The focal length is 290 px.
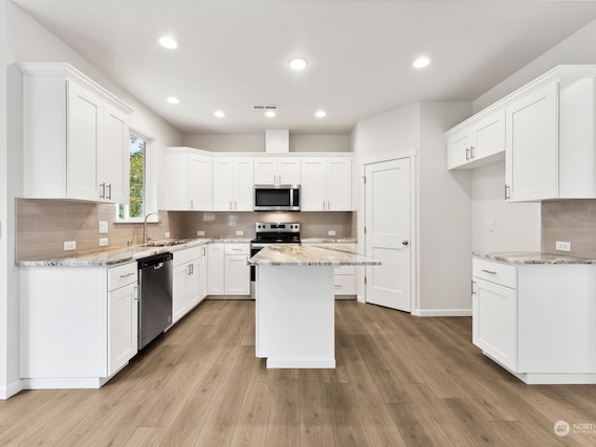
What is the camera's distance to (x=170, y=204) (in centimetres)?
459

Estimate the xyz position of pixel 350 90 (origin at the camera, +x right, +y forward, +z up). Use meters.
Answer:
(0.63, 3.49, 1.61)

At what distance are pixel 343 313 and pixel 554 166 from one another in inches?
108

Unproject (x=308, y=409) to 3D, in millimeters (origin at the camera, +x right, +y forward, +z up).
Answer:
(69, 1910, -1238)

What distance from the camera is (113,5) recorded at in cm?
210

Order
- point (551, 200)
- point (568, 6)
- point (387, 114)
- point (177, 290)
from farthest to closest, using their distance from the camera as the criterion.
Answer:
point (387, 114) > point (177, 290) > point (551, 200) > point (568, 6)

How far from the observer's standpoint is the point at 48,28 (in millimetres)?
2336

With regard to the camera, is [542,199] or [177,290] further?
[177,290]

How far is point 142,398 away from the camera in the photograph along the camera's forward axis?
204 cm

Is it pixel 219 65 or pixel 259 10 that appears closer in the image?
pixel 259 10

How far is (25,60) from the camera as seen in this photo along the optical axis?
2174 mm

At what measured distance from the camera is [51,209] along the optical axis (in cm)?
237

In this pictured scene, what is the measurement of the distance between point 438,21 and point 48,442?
12.6 ft

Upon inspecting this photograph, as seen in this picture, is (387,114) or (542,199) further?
(387,114)

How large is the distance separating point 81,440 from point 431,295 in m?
3.73

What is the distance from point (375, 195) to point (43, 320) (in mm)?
3935

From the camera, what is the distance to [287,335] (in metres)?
2.48

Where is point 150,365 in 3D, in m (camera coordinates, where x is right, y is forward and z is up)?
(-1.29, 2.51, -1.25)

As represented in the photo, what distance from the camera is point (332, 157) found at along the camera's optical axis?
16.1 feet

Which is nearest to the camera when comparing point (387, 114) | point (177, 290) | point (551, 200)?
point (551, 200)

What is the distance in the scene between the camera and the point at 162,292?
304 cm

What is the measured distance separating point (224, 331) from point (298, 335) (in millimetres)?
1222

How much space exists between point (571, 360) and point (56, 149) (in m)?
4.22
